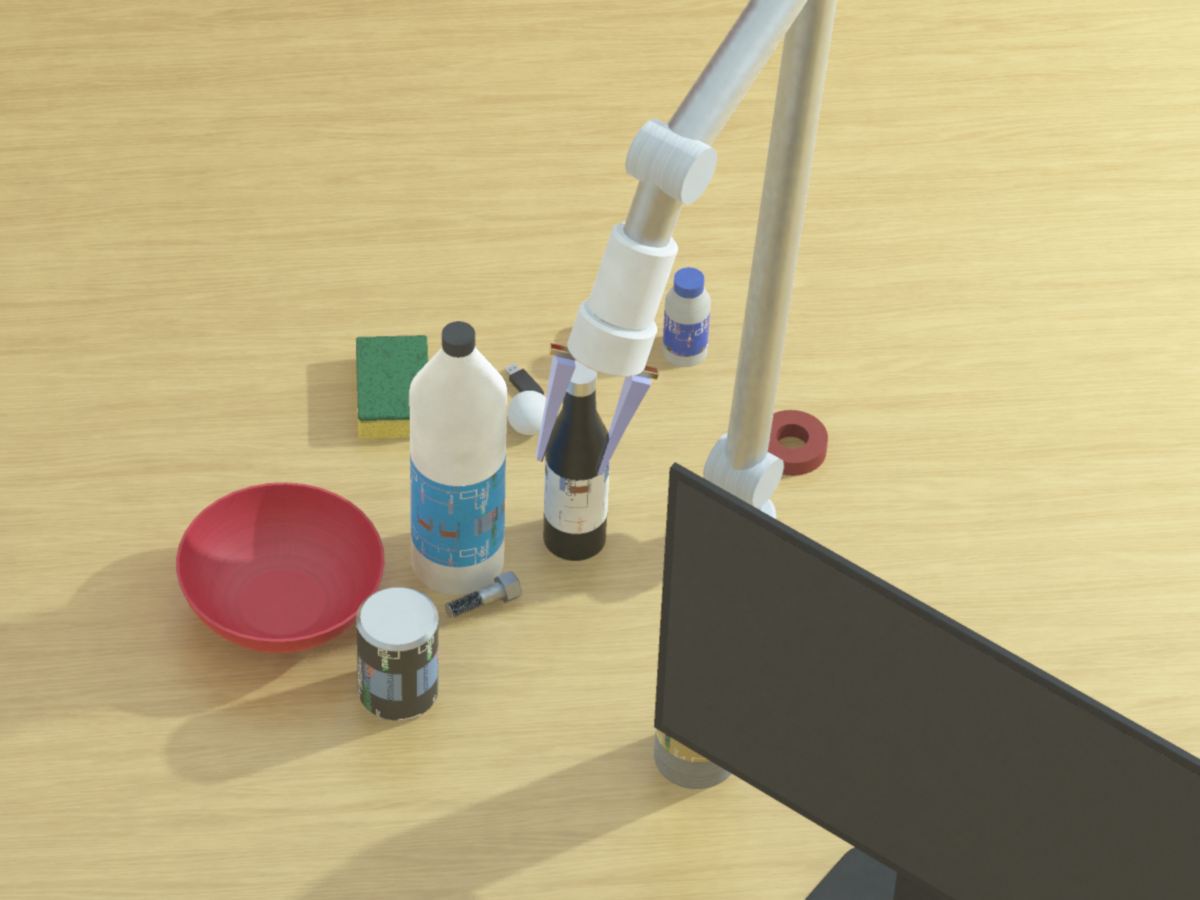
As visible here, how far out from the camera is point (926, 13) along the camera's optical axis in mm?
4530

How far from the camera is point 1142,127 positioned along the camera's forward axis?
4422mm

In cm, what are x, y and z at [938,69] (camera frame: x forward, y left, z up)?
(447.2, -35.7, 40.1)

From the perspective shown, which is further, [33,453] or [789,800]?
[33,453]

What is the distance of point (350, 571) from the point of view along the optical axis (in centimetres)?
396.6

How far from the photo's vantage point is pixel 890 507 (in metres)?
4.06

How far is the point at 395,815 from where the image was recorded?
12.473 feet

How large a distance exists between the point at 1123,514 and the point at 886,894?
1.713 ft

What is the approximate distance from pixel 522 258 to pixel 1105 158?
0.62 metres

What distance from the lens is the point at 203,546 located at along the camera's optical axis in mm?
3957

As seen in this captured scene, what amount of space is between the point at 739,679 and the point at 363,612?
15.86 inches

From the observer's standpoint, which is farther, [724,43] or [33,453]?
[33,453]

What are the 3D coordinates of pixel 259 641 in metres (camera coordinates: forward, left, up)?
(3.851, 0.309, -0.174)

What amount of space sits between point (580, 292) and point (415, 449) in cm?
44.2

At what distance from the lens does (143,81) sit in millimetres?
4426

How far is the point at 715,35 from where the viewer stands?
14.756ft
